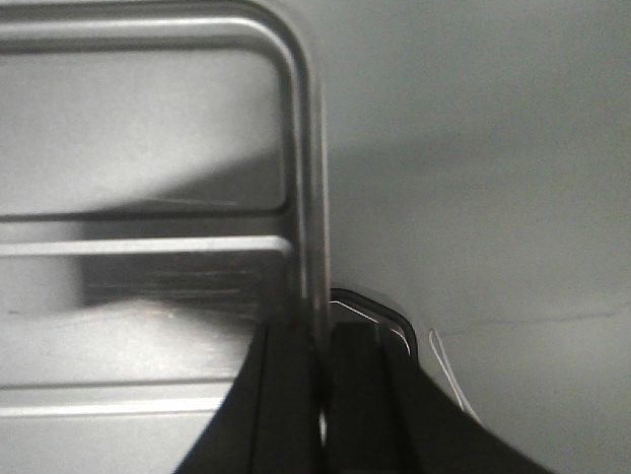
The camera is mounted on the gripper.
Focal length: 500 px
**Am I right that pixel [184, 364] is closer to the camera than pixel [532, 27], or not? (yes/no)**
yes

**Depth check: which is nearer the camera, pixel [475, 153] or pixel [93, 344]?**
pixel [93, 344]

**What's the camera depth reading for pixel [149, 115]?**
~5.1 inches

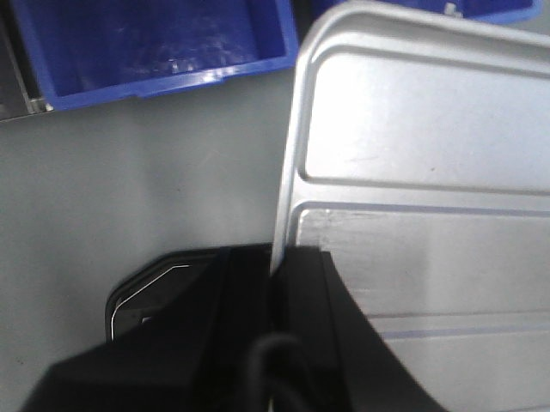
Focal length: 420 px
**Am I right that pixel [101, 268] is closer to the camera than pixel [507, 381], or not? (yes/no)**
no

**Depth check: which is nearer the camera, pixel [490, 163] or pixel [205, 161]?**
pixel [490, 163]

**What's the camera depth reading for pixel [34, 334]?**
~37.2 inches

